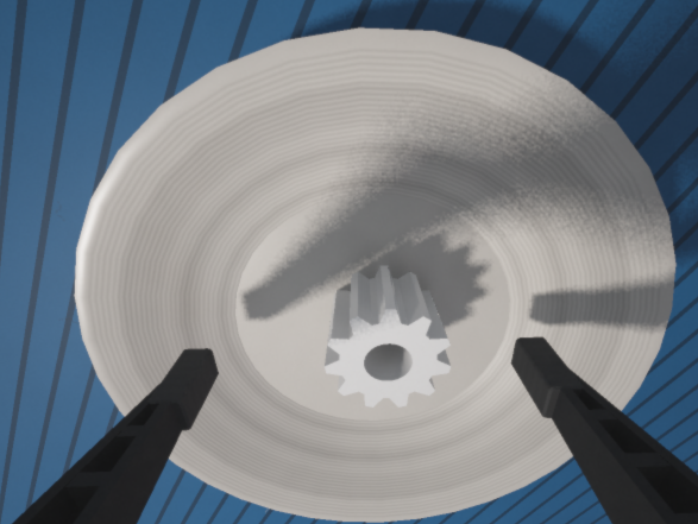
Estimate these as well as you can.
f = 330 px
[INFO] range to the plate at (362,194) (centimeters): 9.0
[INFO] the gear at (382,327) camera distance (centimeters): 8.1
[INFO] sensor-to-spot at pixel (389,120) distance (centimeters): 7.2
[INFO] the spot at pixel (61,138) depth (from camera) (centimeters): 8.9
